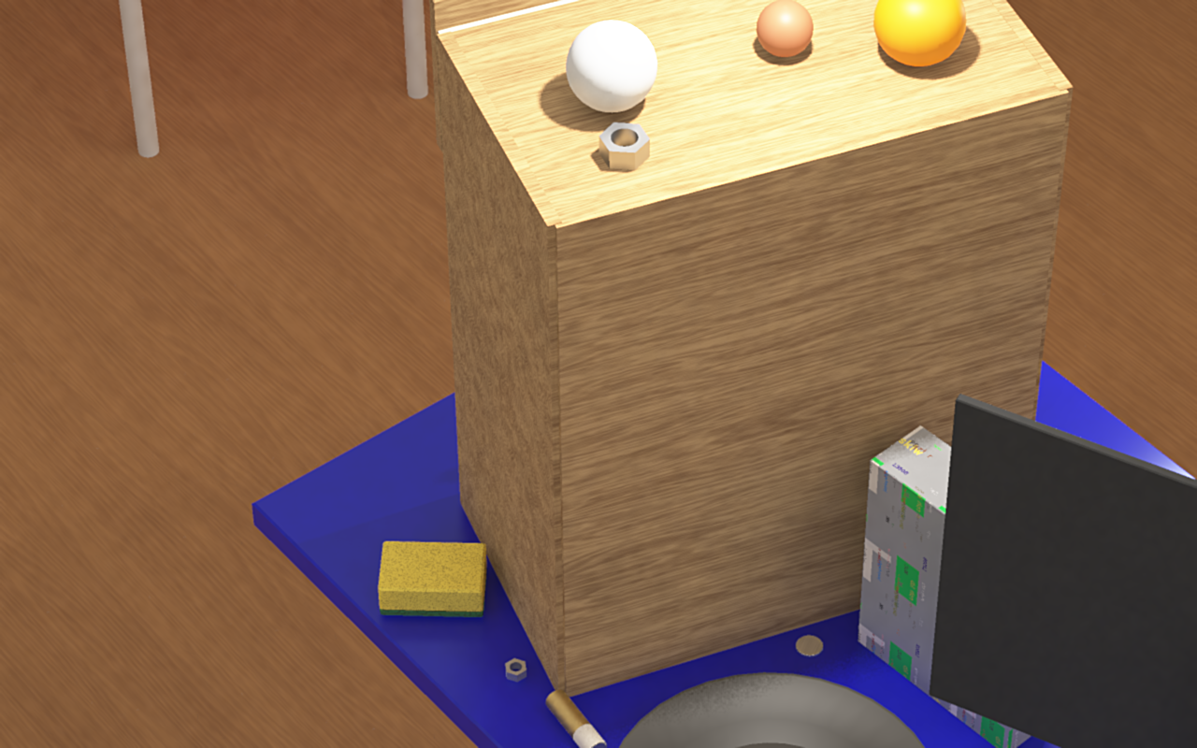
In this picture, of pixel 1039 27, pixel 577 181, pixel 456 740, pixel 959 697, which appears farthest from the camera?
pixel 1039 27

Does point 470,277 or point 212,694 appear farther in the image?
point 212,694

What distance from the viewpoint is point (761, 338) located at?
8.630ft

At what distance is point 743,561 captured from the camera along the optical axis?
2797mm

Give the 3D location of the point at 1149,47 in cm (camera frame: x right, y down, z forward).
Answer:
(77.0, -45.7, 487.6)

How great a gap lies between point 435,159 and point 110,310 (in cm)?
50.5

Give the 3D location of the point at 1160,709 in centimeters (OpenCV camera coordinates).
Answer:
(41.7, 24.9, 259.0)

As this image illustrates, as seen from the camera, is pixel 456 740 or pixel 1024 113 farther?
pixel 456 740

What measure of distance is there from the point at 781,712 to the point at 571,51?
0.593m

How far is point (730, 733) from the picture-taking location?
2789 mm

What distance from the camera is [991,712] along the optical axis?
268.9 centimetres

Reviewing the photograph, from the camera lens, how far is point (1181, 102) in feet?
15.712

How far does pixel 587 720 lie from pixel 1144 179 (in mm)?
2077

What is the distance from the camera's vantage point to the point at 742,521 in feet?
9.064

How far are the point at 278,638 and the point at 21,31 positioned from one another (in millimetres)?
1225

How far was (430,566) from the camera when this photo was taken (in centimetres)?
288.8

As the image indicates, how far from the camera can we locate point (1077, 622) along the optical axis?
2.575 m
